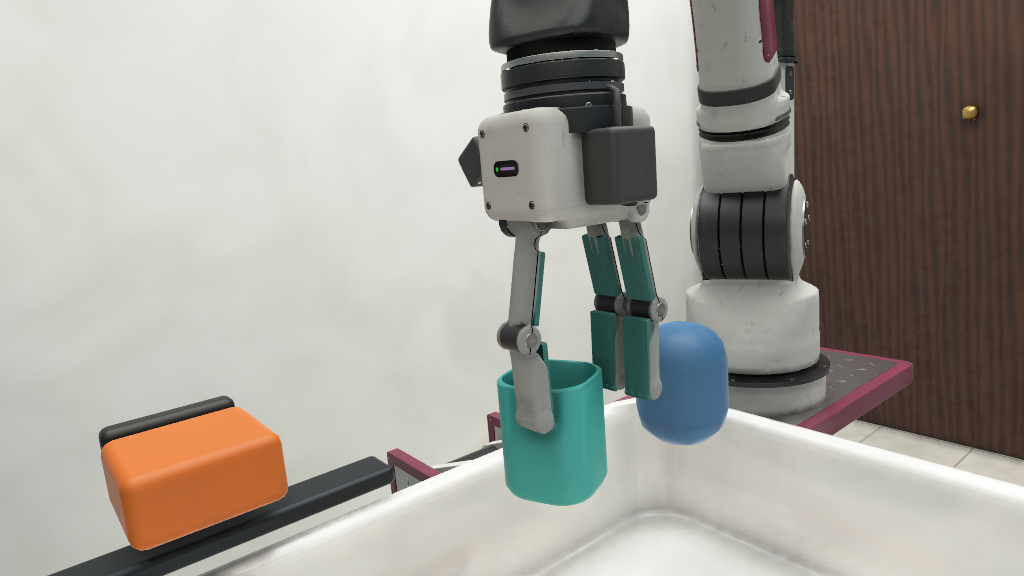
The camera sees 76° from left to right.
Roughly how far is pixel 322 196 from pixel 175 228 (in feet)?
1.323

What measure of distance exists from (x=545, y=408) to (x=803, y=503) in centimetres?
32.4

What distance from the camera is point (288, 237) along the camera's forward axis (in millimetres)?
1846

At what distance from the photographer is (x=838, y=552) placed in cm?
52.4

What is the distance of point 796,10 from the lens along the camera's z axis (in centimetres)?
247.1

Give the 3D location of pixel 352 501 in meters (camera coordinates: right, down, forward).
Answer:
(-0.502, 0.672, 2.052)

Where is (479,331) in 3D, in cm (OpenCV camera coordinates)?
(-11.5, 15.4, 230.6)

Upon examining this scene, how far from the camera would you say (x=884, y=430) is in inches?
97.16

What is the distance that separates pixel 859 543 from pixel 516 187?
414 mm

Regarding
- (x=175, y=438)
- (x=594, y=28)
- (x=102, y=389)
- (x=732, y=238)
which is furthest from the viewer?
(x=102, y=389)

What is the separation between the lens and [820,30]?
2416 mm

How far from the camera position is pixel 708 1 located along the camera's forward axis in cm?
60.2

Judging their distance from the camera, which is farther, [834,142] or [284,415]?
[834,142]

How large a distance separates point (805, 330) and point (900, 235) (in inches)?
77.26

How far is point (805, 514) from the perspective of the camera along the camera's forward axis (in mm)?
541

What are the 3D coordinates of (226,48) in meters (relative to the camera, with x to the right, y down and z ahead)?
(-0.744, -0.624, 1.698)

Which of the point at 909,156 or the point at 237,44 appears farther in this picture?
the point at 909,156

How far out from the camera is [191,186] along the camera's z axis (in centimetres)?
167.6

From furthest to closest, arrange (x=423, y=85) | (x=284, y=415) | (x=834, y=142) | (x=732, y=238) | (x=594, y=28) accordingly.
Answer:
(x=834, y=142), (x=423, y=85), (x=284, y=415), (x=732, y=238), (x=594, y=28)

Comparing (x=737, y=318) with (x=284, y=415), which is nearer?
(x=737, y=318)

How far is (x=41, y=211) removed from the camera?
1.484 meters

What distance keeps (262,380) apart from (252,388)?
34 millimetres

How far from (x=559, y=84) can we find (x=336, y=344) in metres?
1.770
